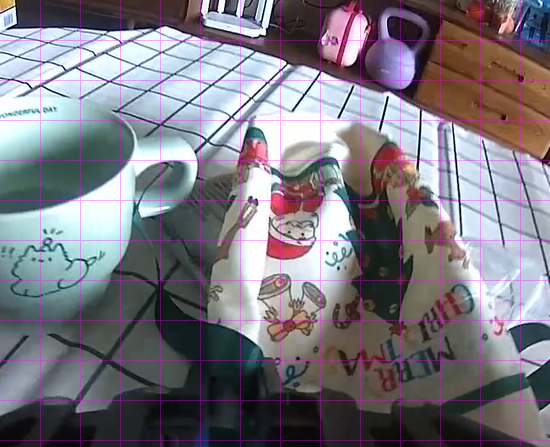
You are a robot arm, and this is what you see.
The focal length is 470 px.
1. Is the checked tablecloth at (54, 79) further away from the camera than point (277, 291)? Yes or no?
Yes.
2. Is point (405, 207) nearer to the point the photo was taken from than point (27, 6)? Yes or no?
Yes.
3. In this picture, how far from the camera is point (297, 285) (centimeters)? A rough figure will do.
19cm.
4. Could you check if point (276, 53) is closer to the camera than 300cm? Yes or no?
Yes.
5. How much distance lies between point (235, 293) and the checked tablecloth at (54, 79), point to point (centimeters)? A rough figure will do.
32cm.
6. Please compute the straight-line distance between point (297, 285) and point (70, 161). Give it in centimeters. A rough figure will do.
12cm.
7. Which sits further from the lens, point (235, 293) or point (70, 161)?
Point (70, 161).
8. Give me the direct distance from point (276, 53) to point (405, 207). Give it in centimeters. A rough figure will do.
150cm.
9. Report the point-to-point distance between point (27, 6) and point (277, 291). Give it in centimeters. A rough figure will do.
225cm.
